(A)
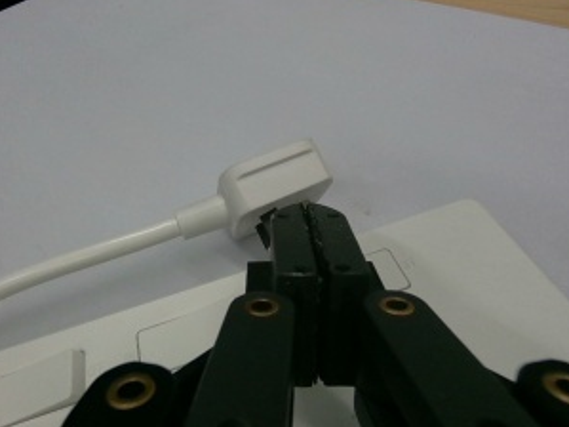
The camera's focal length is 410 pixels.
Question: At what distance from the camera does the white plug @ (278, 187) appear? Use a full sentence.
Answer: The distance from the camera to the white plug @ (278, 187) is 12.8cm.

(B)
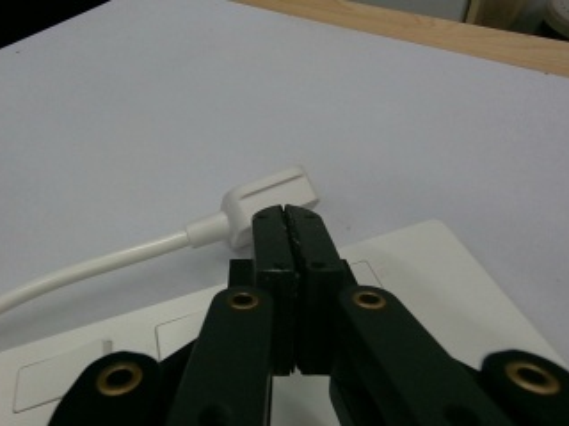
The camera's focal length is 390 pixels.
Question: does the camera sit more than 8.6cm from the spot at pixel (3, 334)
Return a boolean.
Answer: true

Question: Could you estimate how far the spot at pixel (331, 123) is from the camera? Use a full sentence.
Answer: The range from the camera to the spot at pixel (331, 123) is 22.8cm.

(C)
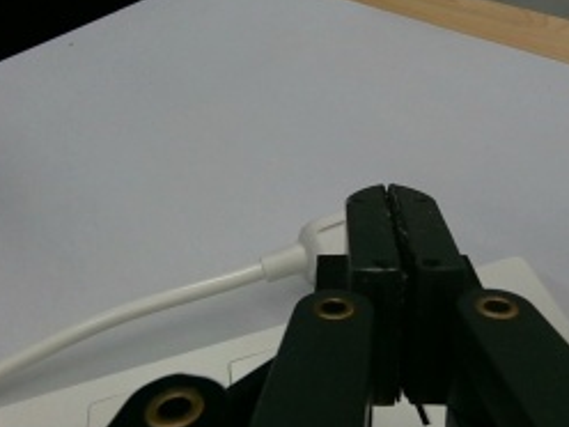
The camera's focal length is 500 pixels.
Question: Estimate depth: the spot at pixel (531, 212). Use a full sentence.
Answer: From the lens, the spot at pixel (531, 212) is about 21.0cm away.

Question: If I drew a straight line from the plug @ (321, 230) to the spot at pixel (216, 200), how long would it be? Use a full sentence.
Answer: Going straight from the plug @ (321, 230) to the spot at pixel (216, 200) covers 8.7cm.

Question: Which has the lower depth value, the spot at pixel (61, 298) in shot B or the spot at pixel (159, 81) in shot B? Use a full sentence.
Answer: Comparing how far the spot at pixel (61, 298) in shot B and the spot at pixel (159, 81) in shot B are from the camera, the nearer is the spot at pixel (61, 298) in shot B.

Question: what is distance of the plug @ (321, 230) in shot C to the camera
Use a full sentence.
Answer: From where the picture was taken, the plug @ (321, 230) in shot C is about 17.9cm away.

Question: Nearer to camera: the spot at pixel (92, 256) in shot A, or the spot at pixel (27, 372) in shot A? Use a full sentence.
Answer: Of the spot at pixel (92, 256) in shot A and the spot at pixel (27, 372) in shot A, the one in front from the camera's view is the spot at pixel (27, 372) in shot A.

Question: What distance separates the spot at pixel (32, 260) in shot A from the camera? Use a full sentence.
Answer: The image puts the spot at pixel (32, 260) in shot A at a depth of 15.8cm.

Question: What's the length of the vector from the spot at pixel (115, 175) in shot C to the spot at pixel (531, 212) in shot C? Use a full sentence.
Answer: The estimated distance from the spot at pixel (531, 212) in shot C to the spot at pixel (115, 175) in shot C is 21.2cm.

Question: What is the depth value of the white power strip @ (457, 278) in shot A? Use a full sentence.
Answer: The white power strip @ (457, 278) in shot A lies at roughly 11.0cm from the camera.

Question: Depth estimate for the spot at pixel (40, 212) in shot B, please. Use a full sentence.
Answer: The camera is separated from the spot at pixel (40, 212) in shot B by 18.9cm.

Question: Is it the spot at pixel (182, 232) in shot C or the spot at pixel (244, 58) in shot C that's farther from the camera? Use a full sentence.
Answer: From the camera's viewpoint, the farther of the spot at pixel (182, 232) in shot C and the spot at pixel (244, 58) in shot C is the spot at pixel (244, 58) in shot C.

